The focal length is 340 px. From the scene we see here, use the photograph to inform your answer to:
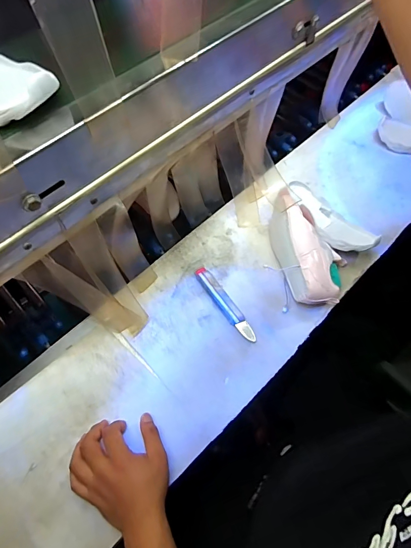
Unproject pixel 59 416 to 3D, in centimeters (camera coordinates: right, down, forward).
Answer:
(-22.9, 22.3, 53.6)

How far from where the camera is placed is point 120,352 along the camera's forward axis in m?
0.584

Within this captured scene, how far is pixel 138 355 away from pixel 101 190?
282 millimetres

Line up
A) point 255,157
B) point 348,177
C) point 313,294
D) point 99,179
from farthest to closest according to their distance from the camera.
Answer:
point 348,177 > point 255,157 > point 313,294 > point 99,179

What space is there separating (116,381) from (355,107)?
0.802m

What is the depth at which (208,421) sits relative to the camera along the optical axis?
0.532 m

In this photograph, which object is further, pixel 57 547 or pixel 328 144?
pixel 328 144

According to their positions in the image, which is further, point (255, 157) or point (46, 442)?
point (255, 157)

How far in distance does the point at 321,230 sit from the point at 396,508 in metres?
0.457

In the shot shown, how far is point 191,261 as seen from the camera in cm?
66.0

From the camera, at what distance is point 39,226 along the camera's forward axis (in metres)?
0.418

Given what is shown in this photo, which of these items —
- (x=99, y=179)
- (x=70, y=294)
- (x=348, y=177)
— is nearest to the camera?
(x=99, y=179)

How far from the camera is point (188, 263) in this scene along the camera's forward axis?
0.658 m

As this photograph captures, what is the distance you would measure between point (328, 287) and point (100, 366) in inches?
15.96

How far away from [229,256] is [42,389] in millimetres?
396

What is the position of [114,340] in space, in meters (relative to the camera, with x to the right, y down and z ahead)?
(-0.158, 0.115, 0.595)

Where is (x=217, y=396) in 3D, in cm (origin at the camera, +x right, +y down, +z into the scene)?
(2.0, 19.6, 54.9)

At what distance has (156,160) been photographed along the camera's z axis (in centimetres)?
48.6

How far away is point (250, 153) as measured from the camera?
0.633 m

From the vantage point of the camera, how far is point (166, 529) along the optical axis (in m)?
0.434

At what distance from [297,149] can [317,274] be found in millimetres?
377

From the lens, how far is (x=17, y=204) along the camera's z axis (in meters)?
0.386

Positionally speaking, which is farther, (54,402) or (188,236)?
(188,236)
